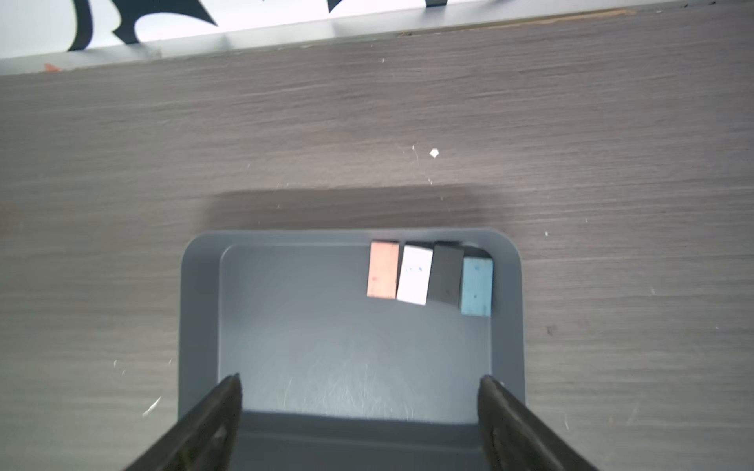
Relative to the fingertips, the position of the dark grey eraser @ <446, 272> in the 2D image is higher.
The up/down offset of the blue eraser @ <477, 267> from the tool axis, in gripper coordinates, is 3.3 cm down.
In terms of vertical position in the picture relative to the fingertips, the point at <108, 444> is further down.
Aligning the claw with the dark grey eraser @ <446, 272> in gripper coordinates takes 6.6 cm right and 3.7 cm down.
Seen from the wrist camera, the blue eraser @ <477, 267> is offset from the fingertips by 9.2 cm right.
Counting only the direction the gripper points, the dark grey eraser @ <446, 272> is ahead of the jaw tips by 12.5 cm.
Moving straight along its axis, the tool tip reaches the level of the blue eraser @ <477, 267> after 12.6 cm.
